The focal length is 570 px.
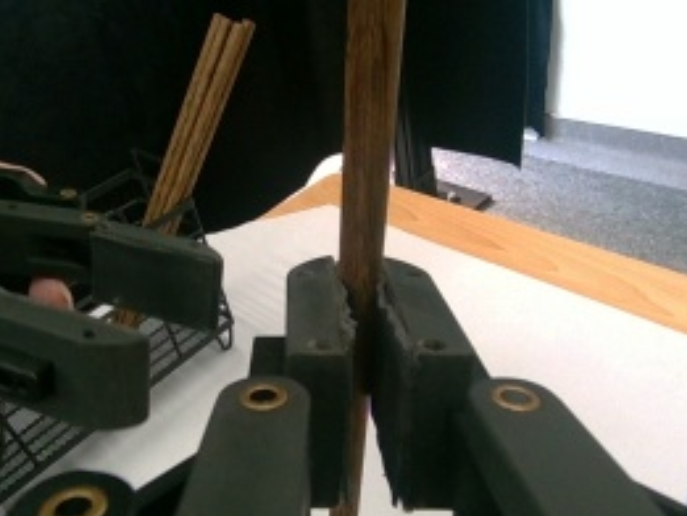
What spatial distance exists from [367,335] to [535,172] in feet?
6.053

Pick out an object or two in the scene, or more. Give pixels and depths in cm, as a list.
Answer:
- stick (367, 156): 7.4 cm

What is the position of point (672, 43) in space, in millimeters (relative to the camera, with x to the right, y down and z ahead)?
(856, -560, 1564)

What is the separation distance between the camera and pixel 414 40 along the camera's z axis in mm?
1438

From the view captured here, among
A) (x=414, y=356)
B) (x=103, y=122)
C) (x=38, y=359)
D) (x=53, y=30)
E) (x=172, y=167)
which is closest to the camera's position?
(x=414, y=356)

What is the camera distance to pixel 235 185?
1.443m

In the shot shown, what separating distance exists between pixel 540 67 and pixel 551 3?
0.605ft

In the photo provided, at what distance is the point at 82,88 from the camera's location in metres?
1.061

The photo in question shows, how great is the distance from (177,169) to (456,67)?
47.70 inches

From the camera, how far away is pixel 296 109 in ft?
4.806

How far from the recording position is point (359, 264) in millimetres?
80

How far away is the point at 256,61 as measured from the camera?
1319 millimetres

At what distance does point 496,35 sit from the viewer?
131.2 cm

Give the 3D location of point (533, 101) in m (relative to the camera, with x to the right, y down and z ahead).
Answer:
(0.609, -0.507, 1.907)

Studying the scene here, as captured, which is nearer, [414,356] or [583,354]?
[414,356]

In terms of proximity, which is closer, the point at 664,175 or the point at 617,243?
the point at 617,243

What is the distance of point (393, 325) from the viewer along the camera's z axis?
0.246 ft

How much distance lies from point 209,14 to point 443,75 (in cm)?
59.0
